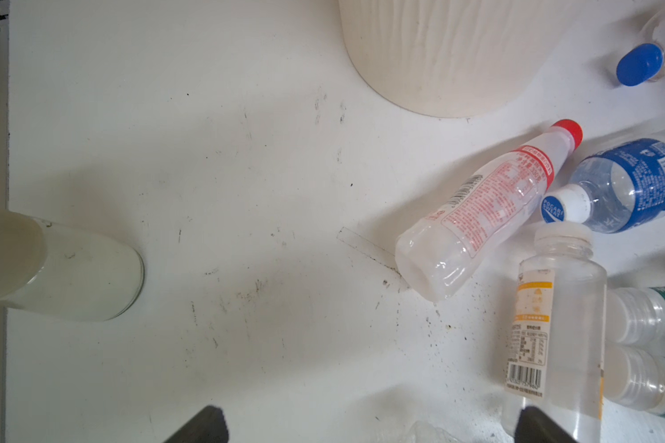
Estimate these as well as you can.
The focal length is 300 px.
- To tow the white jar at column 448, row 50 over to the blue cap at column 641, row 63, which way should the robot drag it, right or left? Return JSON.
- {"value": "right"}
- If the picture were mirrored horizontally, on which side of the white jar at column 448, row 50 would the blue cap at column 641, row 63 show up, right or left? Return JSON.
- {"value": "left"}
